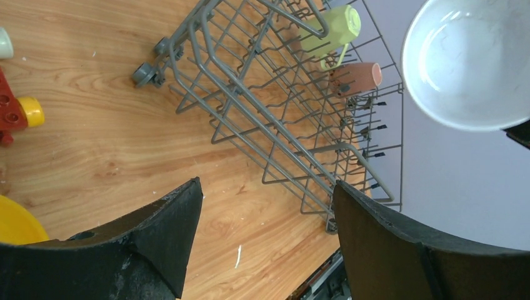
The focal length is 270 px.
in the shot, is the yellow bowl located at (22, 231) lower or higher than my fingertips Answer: lower
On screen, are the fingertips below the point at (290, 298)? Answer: no
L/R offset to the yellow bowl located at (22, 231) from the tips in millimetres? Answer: 168 mm left
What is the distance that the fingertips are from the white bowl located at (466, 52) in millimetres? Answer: about 198 mm
